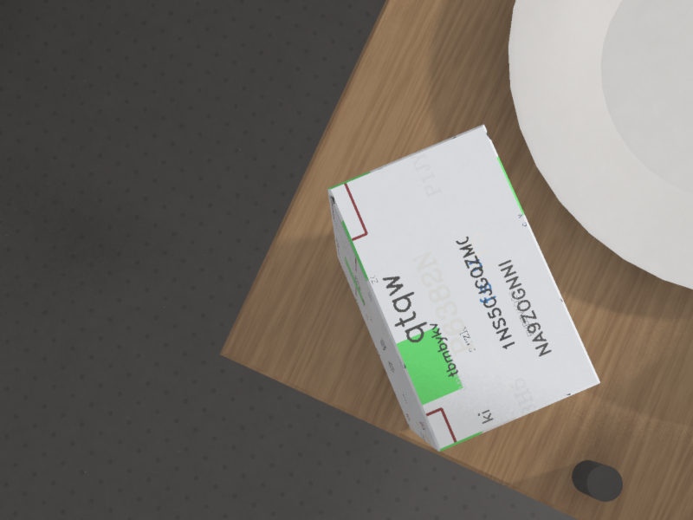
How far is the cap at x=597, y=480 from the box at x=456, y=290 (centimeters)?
17.2 centimeters
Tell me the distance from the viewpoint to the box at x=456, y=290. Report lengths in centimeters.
30.7 centimeters
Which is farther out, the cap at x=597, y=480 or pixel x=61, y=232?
pixel x=61, y=232
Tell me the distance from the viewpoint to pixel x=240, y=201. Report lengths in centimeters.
127.5 centimeters
